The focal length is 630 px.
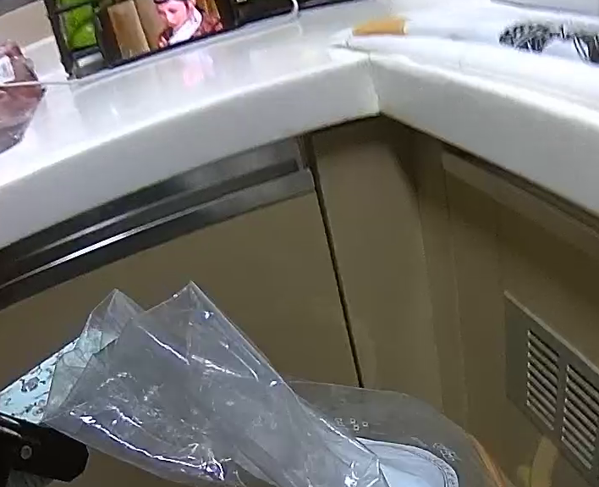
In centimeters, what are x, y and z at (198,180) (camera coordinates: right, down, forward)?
(-6.2, -4.0, 38.7)

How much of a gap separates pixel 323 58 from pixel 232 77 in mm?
63

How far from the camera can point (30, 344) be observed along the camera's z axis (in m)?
0.384

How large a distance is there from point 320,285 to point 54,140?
21.3cm

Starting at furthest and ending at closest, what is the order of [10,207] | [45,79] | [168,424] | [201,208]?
[45,79]
[201,208]
[10,207]
[168,424]

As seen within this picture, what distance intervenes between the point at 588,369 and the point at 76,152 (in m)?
0.305

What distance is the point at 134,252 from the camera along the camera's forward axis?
390 mm

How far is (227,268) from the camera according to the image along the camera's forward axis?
1.363ft

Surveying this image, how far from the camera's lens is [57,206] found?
354mm

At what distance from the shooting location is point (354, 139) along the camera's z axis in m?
0.411

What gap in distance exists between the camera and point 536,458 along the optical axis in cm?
37.5

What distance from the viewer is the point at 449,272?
0.427m

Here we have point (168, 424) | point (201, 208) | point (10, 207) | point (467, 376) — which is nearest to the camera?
point (168, 424)

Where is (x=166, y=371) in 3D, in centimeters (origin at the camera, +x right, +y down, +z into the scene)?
(-3.7, 3.4, 17.0)

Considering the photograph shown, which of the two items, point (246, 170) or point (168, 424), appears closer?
point (168, 424)

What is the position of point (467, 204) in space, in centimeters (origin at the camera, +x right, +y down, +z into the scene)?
(9.9, -2.5, 36.8)

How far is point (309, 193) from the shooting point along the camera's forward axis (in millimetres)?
415

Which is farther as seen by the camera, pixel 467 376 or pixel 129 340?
pixel 467 376

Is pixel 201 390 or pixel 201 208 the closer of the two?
pixel 201 390

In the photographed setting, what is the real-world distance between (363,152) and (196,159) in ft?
0.368

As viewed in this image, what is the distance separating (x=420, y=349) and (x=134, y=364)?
0.355 meters

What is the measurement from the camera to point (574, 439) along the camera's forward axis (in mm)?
321

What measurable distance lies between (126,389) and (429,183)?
290 millimetres
